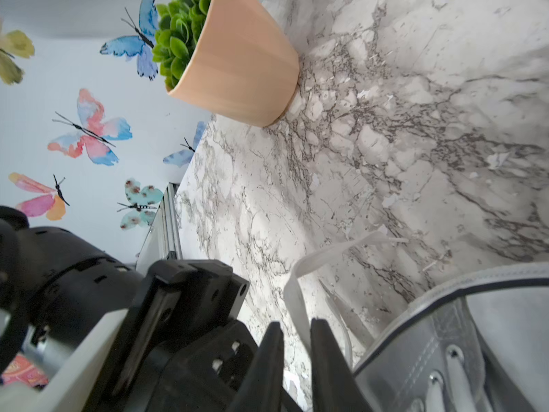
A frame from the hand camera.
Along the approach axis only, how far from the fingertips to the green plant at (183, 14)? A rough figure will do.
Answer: 9 in
